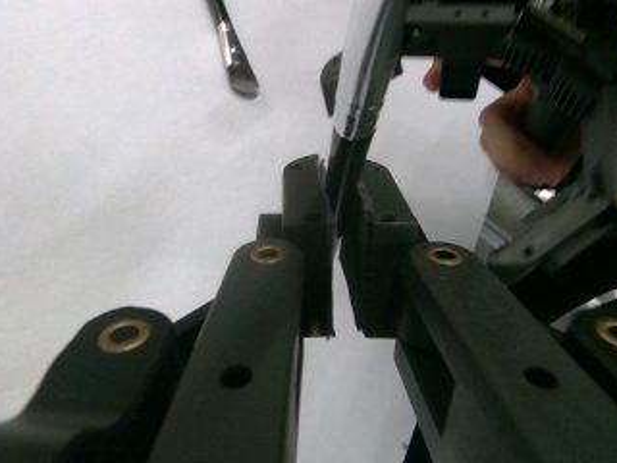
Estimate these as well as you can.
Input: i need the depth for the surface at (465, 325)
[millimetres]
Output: 63 mm
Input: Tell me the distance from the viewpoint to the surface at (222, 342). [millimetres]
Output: 61 mm
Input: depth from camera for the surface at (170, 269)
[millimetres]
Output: 213 mm
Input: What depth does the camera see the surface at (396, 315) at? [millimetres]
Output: 92 mm
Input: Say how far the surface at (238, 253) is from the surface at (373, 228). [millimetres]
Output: 28 mm
